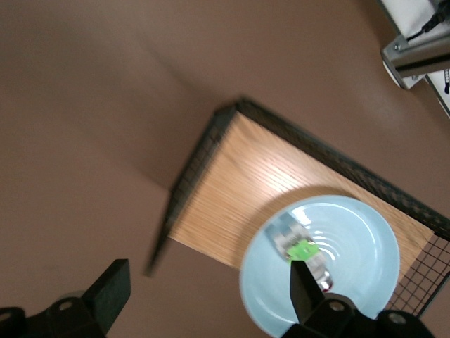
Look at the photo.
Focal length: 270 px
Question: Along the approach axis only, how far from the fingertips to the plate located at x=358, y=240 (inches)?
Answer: 6.1 inches forward.

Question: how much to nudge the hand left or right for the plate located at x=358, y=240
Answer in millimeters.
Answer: Probably 165 millimeters right.

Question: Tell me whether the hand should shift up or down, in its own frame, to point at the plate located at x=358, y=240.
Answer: Shift down.

